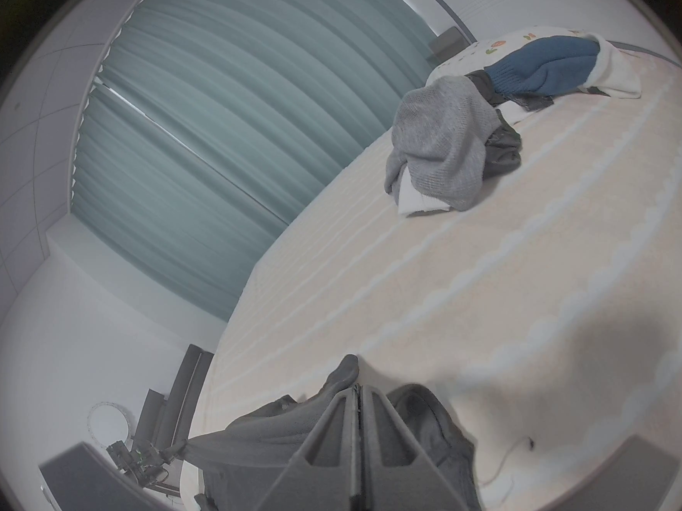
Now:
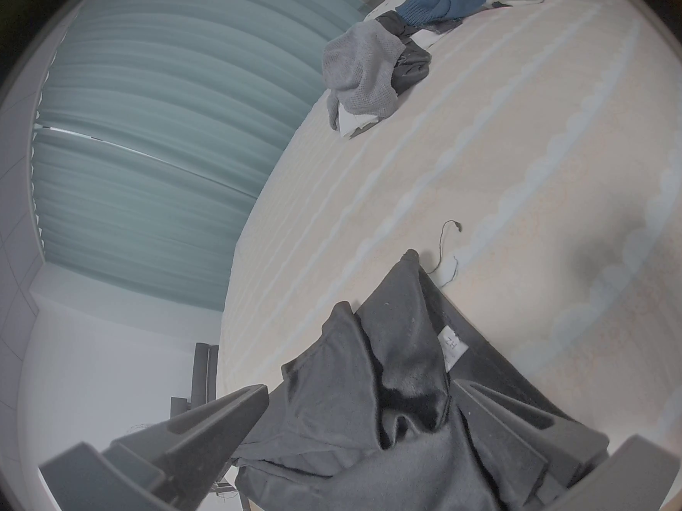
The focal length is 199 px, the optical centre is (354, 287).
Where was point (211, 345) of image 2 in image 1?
[204, 350]
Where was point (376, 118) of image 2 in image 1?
[447, 207]
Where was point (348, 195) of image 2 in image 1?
[396, 305]
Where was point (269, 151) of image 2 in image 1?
[310, 182]
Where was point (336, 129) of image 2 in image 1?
[391, 194]
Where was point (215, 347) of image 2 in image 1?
[208, 354]
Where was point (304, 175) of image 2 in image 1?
[342, 233]
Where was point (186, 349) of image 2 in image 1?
[178, 346]
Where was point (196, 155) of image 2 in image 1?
[239, 166]
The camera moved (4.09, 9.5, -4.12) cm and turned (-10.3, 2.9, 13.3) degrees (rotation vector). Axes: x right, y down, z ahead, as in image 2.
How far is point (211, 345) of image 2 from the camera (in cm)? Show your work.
In image 1: (204, 350)
Lens distortion: too large to triangulate
Estimated depth ≈ 198.3 cm
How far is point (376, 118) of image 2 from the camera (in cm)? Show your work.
In image 1: (447, 207)
Lens distortion: too large to triangulate
Estimated depth ≈ 24.0 cm
